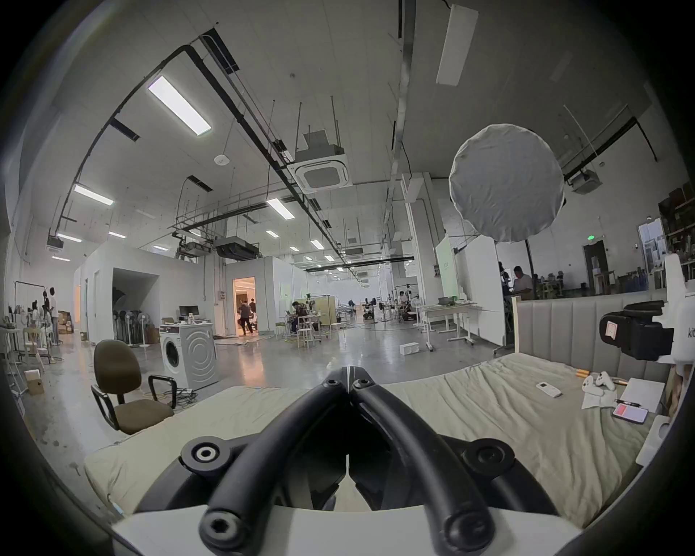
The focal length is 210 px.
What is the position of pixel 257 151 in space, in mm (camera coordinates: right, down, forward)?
(-2479, -3510, 4634)

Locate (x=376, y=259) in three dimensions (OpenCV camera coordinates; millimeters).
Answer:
(1154, -797, 8339)

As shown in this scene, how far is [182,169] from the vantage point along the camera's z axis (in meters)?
4.38

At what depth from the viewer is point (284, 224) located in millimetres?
7919

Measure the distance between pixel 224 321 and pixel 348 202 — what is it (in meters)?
6.78

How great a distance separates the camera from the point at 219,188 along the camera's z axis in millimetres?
5728

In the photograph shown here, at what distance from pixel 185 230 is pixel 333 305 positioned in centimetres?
578.0

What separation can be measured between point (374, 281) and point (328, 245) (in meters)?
2.40

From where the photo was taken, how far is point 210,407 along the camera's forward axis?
79.4cm

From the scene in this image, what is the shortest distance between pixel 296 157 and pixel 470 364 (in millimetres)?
4118

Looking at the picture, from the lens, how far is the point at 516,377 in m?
0.73

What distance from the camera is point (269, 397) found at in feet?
3.27

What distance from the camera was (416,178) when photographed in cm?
409.4

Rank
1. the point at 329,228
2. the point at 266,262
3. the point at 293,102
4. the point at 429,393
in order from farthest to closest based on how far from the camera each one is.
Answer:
the point at 329,228 → the point at 266,262 → the point at 293,102 → the point at 429,393

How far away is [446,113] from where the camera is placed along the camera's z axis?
11.751ft

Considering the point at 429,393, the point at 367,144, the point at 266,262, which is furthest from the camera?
the point at 266,262

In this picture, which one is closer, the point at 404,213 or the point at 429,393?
the point at 429,393

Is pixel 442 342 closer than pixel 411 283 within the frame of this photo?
Yes

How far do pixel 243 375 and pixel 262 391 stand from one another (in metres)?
2.19

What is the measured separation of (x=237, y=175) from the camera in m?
5.36

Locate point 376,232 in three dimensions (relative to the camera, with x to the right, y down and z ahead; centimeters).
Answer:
(121.1, -196.9, 864.2)

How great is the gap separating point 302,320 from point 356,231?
4.49 m

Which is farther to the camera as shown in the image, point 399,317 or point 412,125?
point 399,317
